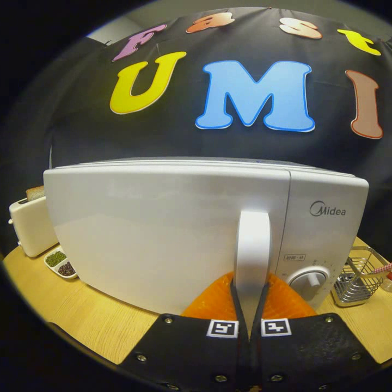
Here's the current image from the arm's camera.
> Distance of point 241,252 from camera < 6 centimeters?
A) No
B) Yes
A
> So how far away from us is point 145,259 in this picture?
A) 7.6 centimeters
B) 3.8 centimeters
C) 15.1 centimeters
C
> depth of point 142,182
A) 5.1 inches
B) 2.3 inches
A
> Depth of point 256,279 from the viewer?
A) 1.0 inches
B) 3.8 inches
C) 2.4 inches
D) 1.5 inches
B
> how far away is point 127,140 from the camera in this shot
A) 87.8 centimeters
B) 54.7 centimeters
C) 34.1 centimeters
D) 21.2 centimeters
B
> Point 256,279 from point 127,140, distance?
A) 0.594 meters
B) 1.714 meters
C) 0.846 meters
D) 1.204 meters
A
